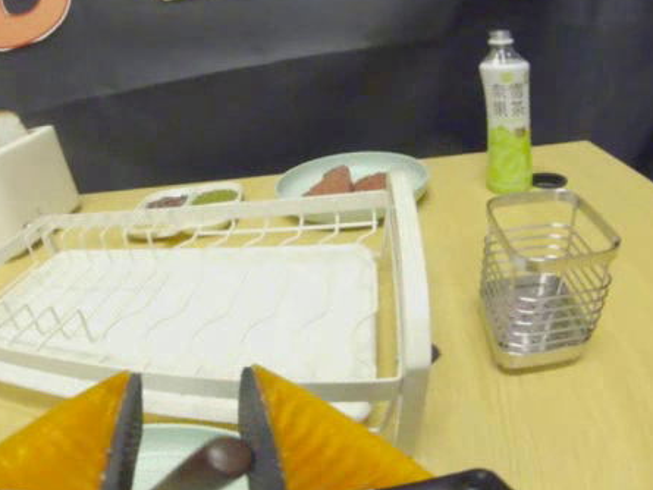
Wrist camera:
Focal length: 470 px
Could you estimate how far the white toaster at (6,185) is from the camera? 50.0cm
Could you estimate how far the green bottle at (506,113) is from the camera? 51.1cm
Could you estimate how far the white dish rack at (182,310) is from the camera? 38.1cm
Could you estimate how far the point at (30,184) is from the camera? 55.5cm
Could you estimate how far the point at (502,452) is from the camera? 21.2cm
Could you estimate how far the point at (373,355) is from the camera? 30.5cm
